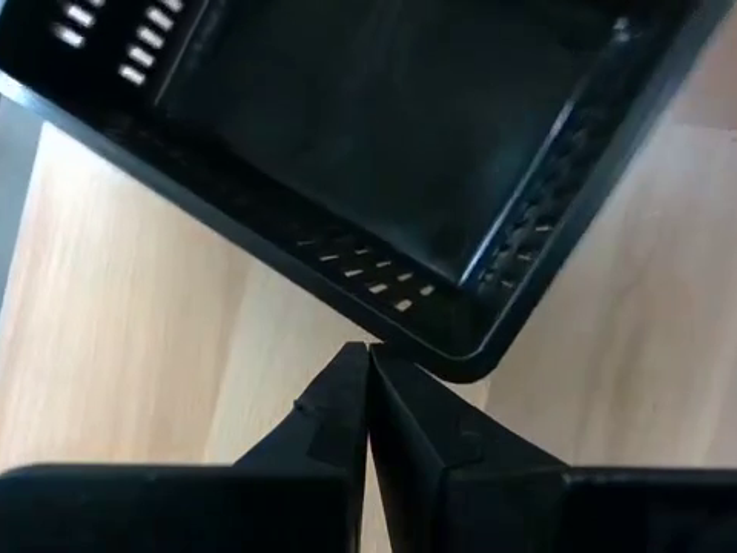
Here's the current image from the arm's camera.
**Question:** Tell me how far into the scene the spot at (x=493, y=56) sits, measured from the camera.
**Answer:** Its depth is about 17.9 cm.

**Question:** Give the depth of the black basket at (x=358, y=139) relative to the camera.
**Answer:** Maybe 18.5 cm.

**Question:** What distance is there between the spot at (x=493, y=56) and the black basket at (x=358, y=139)?
**Answer:** It's about 5.5 cm.

**Question:** What's the distance to the spot at (x=269, y=76) from the camera position?
**Answer:** It's 18.8 cm away.

